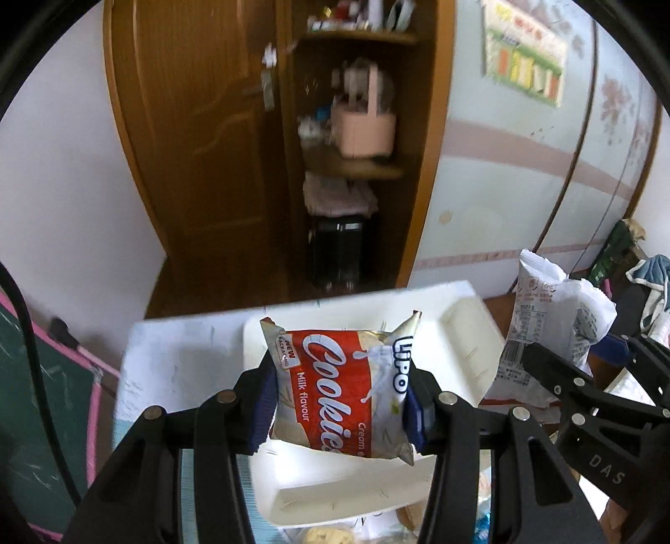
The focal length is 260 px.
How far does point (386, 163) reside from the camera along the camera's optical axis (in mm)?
726

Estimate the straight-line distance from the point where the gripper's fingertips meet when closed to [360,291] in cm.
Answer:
113.9

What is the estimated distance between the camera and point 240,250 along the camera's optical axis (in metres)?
1.47

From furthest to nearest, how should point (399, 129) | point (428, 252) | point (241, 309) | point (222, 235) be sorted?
1. point (222, 235)
2. point (241, 309)
3. point (428, 252)
4. point (399, 129)

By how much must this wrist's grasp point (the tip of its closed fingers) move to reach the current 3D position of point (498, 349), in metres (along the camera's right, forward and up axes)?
(0.208, 0.136, -0.048)

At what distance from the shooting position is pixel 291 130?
101.8 cm

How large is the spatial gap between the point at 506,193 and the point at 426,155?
0.39 metres

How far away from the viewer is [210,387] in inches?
12.84

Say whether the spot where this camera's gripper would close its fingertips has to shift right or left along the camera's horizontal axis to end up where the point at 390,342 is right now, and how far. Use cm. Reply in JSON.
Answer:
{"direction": "right", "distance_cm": 1.9}

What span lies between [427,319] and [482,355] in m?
0.10

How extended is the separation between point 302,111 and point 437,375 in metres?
1.13

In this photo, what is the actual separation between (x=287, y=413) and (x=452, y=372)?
330 millimetres

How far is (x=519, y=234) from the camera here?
34.62 inches

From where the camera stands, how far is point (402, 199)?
0.76 metres

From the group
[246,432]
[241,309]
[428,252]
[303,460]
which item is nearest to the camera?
[246,432]

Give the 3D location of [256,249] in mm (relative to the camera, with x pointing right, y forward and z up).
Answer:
(-455, 1479, 203)

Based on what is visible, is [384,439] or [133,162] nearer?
[384,439]

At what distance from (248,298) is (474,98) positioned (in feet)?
4.08

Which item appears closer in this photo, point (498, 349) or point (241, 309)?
point (498, 349)

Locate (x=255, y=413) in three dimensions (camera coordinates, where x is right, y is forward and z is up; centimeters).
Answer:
(-2.4, 7.0, -4.0)

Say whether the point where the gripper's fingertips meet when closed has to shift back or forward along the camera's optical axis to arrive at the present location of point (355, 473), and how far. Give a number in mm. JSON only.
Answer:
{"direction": "forward", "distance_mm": 122}

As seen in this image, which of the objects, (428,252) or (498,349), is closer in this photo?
(498,349)

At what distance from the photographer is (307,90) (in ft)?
2.91

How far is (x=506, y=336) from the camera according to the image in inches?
43.14

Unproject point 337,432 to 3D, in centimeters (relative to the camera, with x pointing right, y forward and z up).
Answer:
(0.2, 8.4, -5.5)

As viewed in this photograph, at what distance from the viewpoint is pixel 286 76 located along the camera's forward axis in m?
0.82

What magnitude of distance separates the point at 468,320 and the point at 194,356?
0.42m
